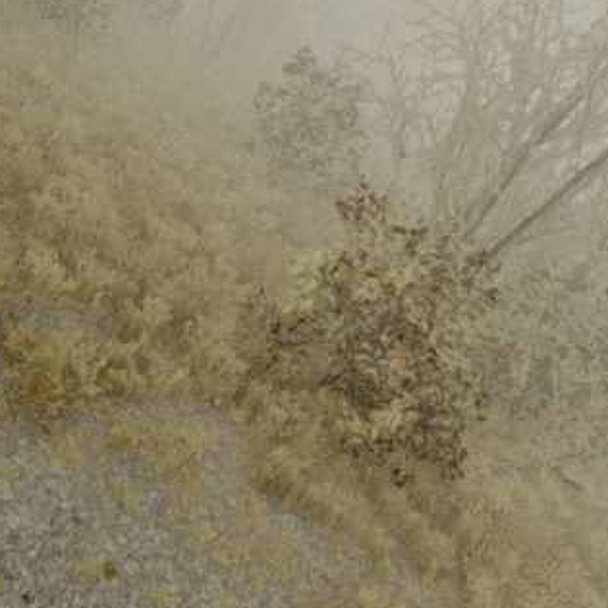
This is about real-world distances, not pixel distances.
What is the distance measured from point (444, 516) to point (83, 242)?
17.0 ft

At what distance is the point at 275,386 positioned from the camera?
771 cm

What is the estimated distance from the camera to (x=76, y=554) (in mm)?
4596

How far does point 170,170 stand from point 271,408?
16.0ft

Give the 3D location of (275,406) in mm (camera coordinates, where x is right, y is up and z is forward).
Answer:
(-376, -1065, 7167)

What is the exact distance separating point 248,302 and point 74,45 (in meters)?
7.85

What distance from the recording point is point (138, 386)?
5.92 m

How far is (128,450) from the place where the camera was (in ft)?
18.0

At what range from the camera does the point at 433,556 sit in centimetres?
651

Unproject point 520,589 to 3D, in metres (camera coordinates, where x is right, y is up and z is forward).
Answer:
(1.93, -2.56, 6.73)

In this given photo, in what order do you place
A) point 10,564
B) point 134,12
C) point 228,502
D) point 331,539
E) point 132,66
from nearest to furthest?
point 10,564, point 228,502, point 331,539, point 132,66, point 134,12

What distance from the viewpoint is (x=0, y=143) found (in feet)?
25.7

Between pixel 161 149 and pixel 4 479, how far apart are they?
21.7 ft

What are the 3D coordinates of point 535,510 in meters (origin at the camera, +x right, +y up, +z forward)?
(2.63, -2.31, 8.32)

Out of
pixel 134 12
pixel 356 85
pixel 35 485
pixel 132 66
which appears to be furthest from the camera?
pixel 134 12

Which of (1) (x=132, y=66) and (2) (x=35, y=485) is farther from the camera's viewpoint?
(1) (x=132, y=66)

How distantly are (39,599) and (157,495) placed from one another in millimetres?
1299

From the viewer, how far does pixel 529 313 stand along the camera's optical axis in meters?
9.26

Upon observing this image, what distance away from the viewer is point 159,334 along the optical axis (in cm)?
722

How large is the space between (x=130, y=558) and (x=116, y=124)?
7353mm

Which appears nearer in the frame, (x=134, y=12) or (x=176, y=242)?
(x=176, y=242)

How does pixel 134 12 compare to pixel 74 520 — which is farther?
pixel 134 12

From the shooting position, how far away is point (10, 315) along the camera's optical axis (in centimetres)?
581
